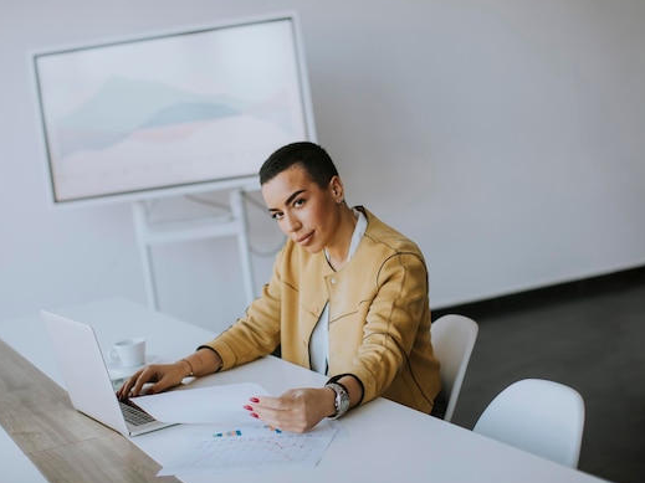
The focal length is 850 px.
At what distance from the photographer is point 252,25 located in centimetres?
394

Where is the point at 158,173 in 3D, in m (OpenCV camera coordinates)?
(-0.78, -0.32, 4.01)

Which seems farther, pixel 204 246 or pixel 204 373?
pixel 204 246

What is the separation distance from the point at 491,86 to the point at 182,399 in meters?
3.83

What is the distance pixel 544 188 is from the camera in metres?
5.30

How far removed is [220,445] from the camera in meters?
1.53

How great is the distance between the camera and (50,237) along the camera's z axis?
4519 mm

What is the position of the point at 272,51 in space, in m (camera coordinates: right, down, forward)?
(-0.23, -0.89, 3.98)

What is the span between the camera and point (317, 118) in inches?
189

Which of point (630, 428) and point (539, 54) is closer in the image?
point (630, 428)

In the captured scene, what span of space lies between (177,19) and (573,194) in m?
2.66

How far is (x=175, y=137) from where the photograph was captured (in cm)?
398

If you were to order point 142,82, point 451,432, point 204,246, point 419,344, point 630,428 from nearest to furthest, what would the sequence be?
point 451,432 → point 419,344 → point 630,428 → point 142,82 → point 204,246

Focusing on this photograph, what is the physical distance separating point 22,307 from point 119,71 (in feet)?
4.74

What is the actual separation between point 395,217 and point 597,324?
1.27m

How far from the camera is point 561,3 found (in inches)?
207

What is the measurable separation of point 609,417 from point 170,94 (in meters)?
2.37

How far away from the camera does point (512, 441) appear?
5.42 ft

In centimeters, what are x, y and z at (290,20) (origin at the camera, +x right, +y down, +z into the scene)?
(-15, -103, 395)

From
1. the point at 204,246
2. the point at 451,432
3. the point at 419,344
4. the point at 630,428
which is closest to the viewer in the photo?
the point at 451,432

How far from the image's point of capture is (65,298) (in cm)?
457

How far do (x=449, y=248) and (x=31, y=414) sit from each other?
11.7ft

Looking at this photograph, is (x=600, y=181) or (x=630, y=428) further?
(x=600, y=181)
